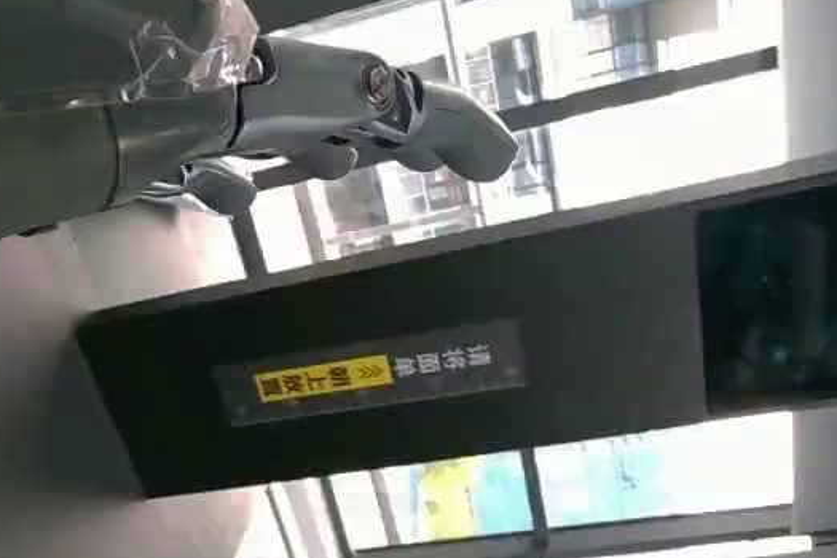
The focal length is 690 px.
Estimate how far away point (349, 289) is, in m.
0.444
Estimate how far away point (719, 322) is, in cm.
40.9
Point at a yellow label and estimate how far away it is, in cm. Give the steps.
Location: (346, 375)
Edge pixels: (257, 390), (389, 368)
Apparent size = sqrt((389 - 257)**2 + (390 - 368)**2) = 134 px
True size ~ 9.6 cm
Depth = focal length * true size / apparent size = 690 * 9.6 / 134 = 49.4 cm
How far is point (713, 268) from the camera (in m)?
0.398
